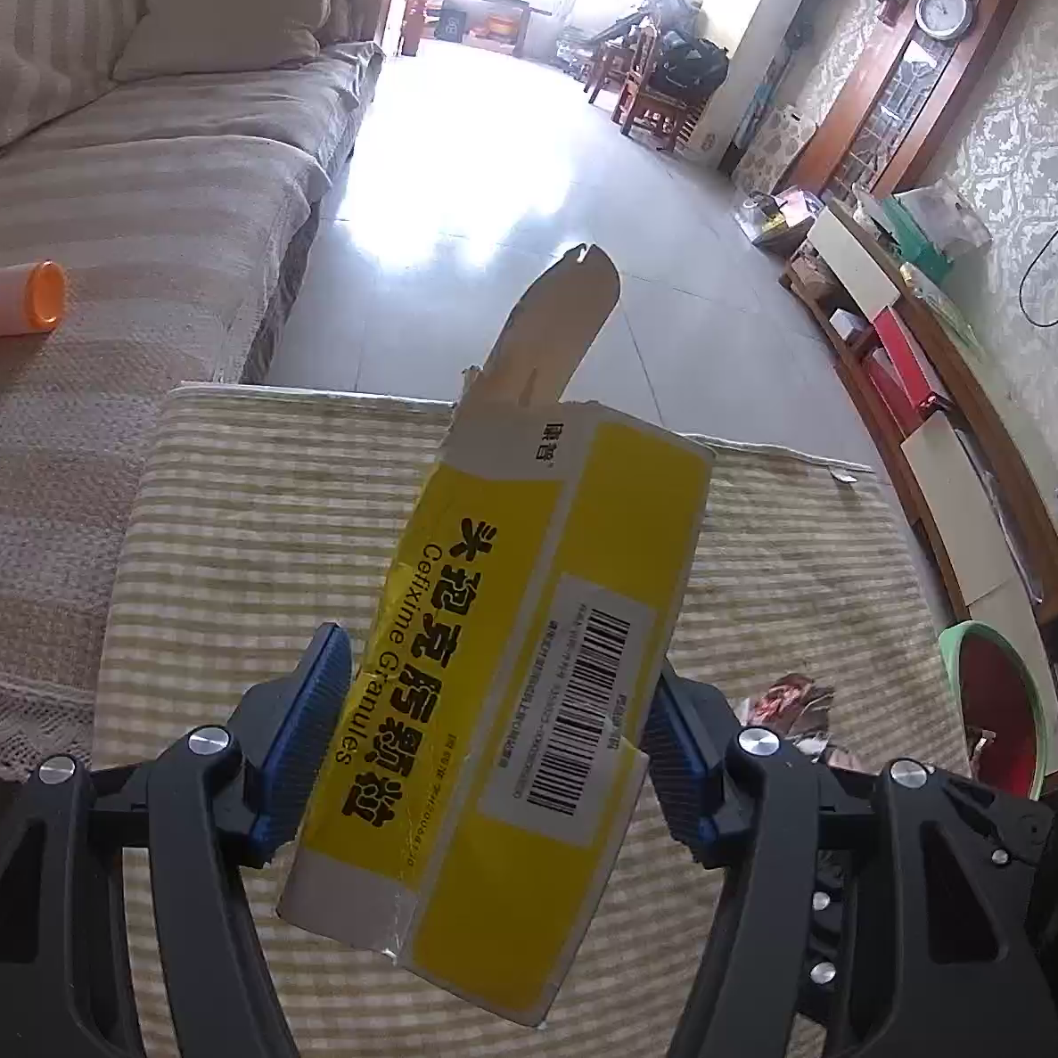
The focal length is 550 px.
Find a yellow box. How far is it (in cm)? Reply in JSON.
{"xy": [481, 778], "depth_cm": 8.2}
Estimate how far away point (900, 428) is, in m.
1.19
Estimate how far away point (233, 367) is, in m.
0.44
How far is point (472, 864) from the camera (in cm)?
7.6
